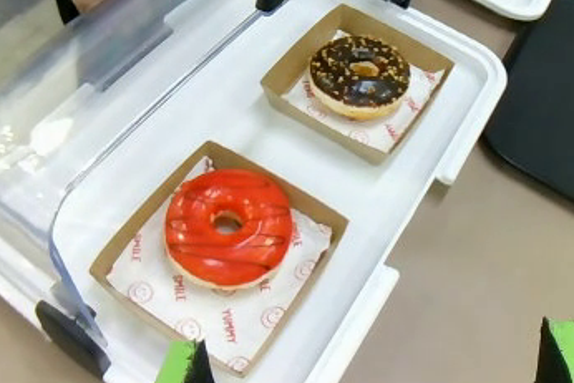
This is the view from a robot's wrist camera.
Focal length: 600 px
- the donut located at (229, 223) width, estimated (metres): 0.091
- the donut located at (229, 223) depth from viewpoint (metres): 0.432
